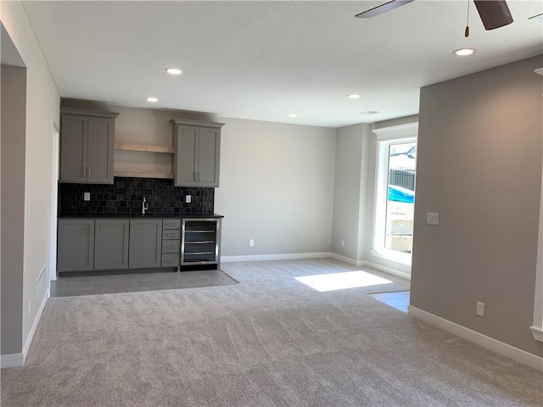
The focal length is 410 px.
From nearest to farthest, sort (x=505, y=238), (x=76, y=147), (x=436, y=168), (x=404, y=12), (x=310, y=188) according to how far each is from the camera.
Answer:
(x=404, y=12)
(x=505, y=238)
(x=436, y=168)
(x=76, y=147)
(x=310, y=188)

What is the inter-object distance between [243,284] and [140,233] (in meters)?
1.73

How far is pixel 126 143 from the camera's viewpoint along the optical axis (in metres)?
6.40

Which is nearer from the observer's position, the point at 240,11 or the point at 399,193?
the point at 240,11

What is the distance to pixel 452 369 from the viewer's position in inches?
125

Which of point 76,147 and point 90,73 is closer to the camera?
point 90,73

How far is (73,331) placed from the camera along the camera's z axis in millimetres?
3672

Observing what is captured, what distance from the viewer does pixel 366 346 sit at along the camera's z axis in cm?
359

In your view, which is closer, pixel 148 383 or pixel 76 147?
pixel 148 383

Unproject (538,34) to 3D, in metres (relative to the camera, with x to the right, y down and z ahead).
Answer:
(1.86, -1.18, 2.87)

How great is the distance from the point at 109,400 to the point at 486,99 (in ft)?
12.6

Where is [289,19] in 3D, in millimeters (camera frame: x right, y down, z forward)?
(124, -1246, 2797)

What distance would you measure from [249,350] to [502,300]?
2201 millimetres

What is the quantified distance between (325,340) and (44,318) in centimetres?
267

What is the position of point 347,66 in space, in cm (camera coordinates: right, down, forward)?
(70, -126, 380)

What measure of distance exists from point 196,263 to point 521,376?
4.47 metres

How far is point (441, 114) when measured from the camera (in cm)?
419

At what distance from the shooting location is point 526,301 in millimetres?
3340

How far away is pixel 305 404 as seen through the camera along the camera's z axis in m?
2.58

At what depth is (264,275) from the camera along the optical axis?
20.1 feet

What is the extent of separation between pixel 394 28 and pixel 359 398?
8.26 feet

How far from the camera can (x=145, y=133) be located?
21.4ft

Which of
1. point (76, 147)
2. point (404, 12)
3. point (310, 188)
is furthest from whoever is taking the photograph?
point (310, 188)
